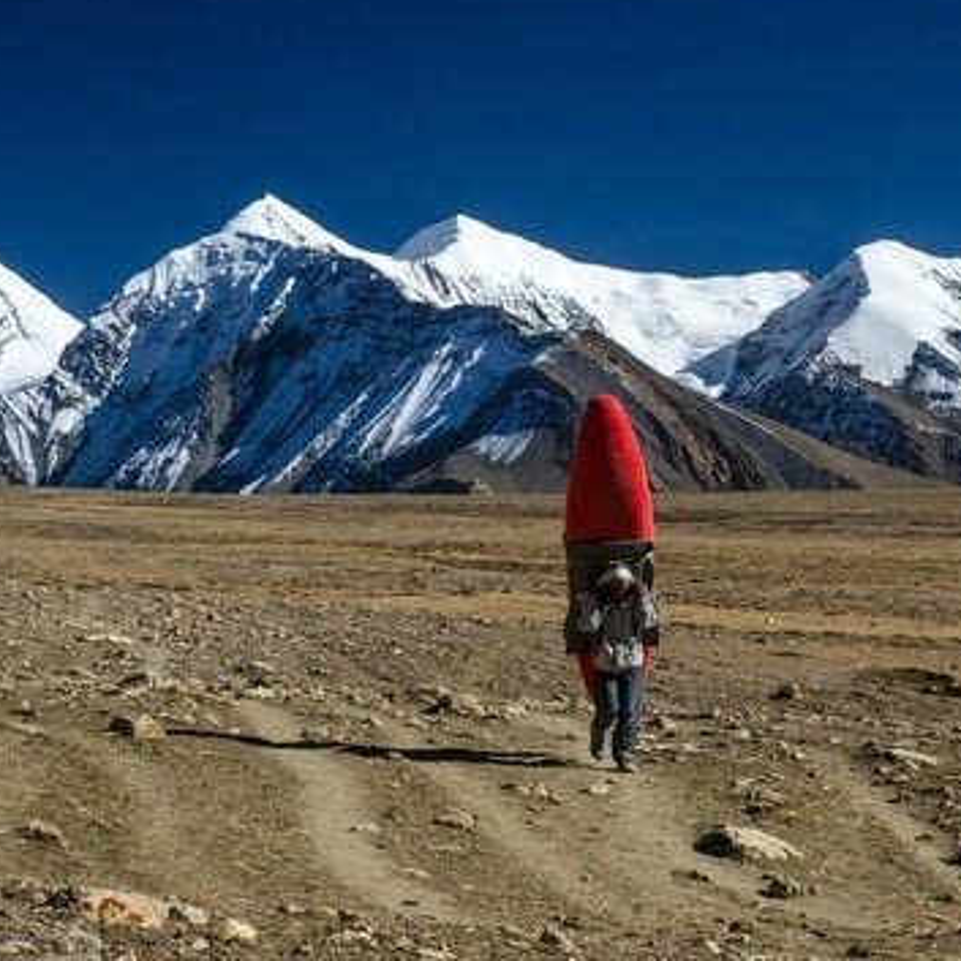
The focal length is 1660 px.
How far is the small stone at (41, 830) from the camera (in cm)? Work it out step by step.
Edges: (18, 826), (64, 839)
Actual size: about 35.8 cm
Size in pixels = sqrt((64 - 18)^2 + (839 - 826)^2) = 48 px
Depth = focal length * actual size / size in pixels = 1660 * 35.8 / 48 = 1238.1 cm
